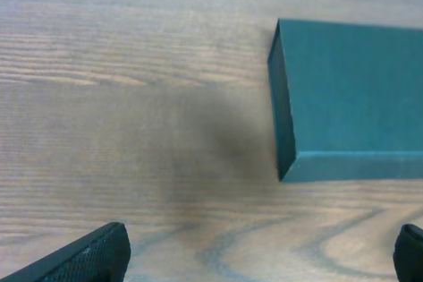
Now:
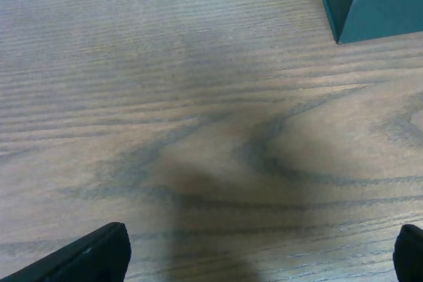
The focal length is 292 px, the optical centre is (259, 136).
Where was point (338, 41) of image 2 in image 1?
[281, 180]
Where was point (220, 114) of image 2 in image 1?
[191, 224]
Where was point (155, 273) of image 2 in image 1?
out of view
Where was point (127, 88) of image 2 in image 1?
[127, 194]
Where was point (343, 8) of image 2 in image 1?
[285, 166]
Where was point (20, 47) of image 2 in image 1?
[49, 147]
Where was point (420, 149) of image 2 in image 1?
[321, 269]
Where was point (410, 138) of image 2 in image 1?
[315, 259]
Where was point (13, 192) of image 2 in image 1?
hidden
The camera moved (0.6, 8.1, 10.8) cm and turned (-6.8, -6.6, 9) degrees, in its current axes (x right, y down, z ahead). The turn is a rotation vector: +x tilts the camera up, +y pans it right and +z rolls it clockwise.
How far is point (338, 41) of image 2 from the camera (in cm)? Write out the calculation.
Match in image 1: (281, 180)
Lens distortion: small
Corrected for the turn = (281, 180) rotated by (6.8, 6.6, -9) degrees = (319, 139)
Shift in y = 139 - 41 = 98 px
Pixels from centre = 139 - 136 = 3 px
Depth = (focal length × move down - pixels from centre × move ahead) / shift = (292 × 8.1 - 3 × 10.8) / 98 = (2365.2 - 32.4) / 98 = 2332.8 / 98 = 23.8 cm
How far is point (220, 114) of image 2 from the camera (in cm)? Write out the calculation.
Match in image 1: (191, 224)
Lens distortion: small
Corrected for the turn = (191, 224) rotated by (6.8, 6.6, -9) degrees = (238, 193)
Shift in y = 193 - 114 = 79 px
Pixels from centre = 193 - 136 = 57 px
Depth = (focal length × move down - pixels from centre × move ahead) / shift = (292 × 8.1 - 57 × 10.8) / 79 = (2365.2 - 615.6) / 79 = 1749.6 / 79 = 22.1 cm
